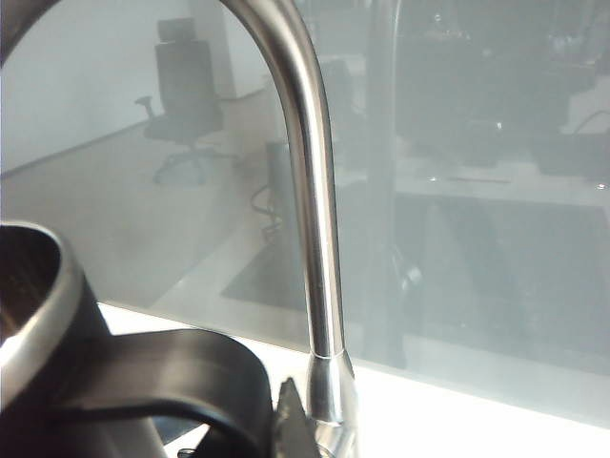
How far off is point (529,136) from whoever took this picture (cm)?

around 25.9cm

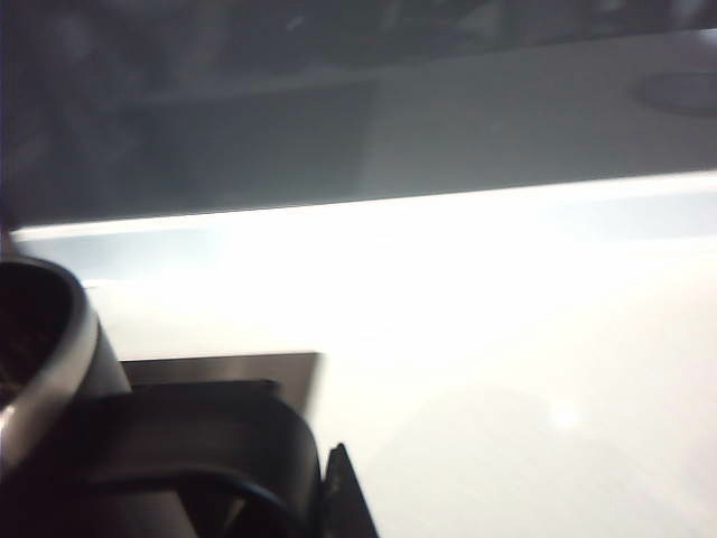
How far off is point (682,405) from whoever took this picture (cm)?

around 28.2cm

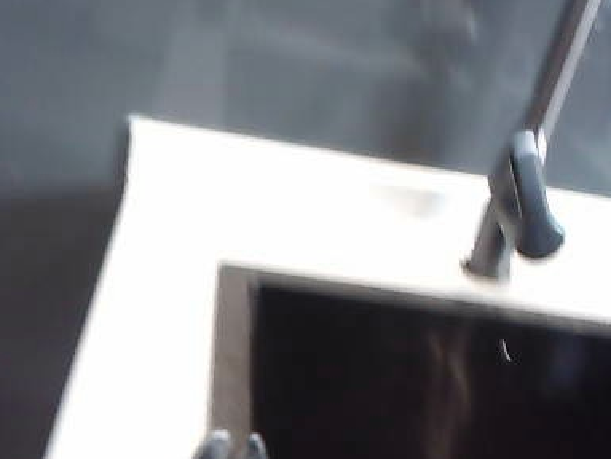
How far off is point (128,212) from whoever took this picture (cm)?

around 62.3cm

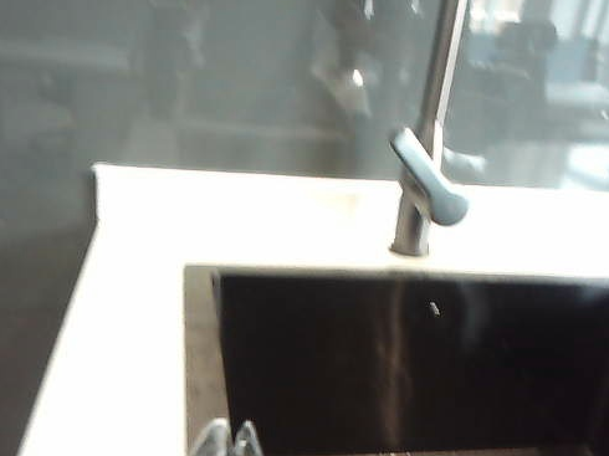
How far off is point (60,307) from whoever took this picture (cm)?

around 65.5cm

